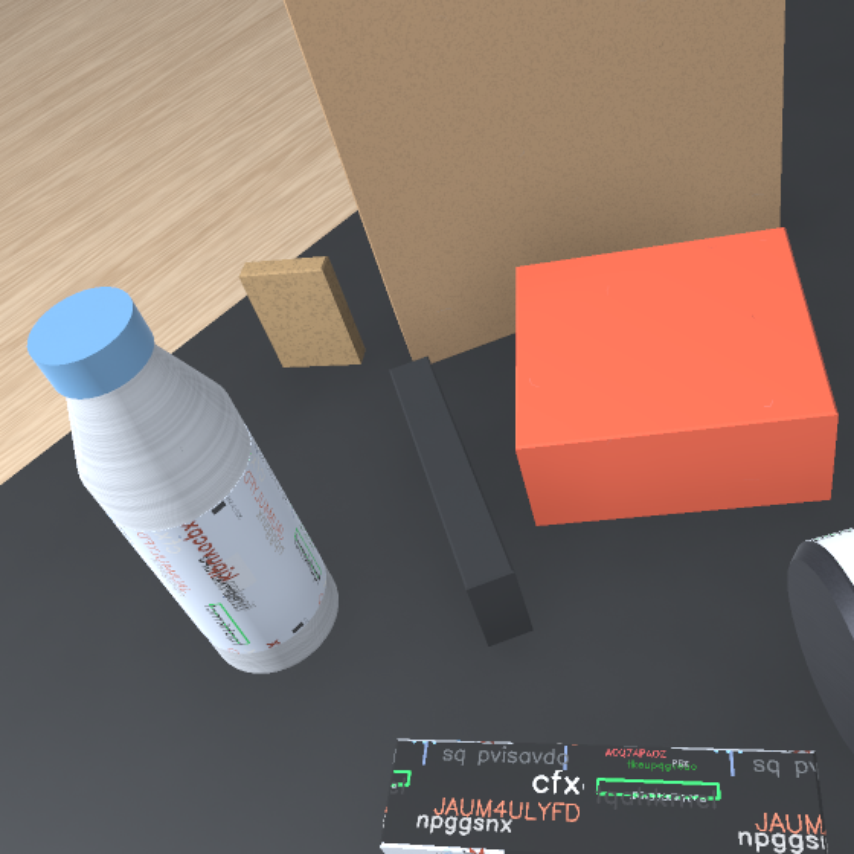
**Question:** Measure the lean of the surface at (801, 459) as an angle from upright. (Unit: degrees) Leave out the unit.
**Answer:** 0

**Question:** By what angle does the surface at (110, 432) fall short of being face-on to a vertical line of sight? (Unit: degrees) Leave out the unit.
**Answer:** 68

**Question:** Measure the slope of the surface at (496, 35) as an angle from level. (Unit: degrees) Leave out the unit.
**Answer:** 90

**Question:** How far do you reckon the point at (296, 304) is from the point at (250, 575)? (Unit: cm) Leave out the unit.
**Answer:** 15

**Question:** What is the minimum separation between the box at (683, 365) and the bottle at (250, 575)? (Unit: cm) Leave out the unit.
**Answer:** 8

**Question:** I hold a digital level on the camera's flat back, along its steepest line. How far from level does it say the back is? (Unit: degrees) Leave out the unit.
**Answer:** 44

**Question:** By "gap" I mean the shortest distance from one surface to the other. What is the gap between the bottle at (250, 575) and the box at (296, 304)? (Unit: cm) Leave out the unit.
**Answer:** 10

